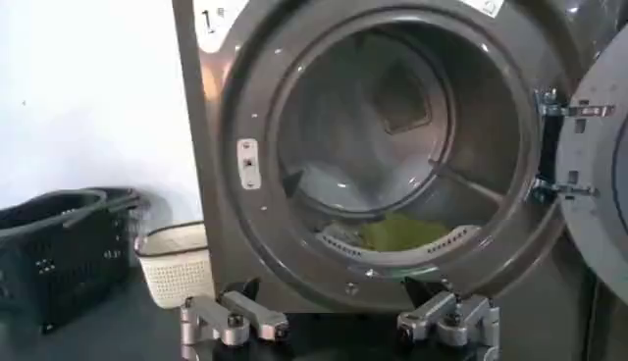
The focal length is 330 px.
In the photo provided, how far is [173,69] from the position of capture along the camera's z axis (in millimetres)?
603

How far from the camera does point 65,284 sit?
0.565 metres

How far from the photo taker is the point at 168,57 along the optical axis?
59.5 cm

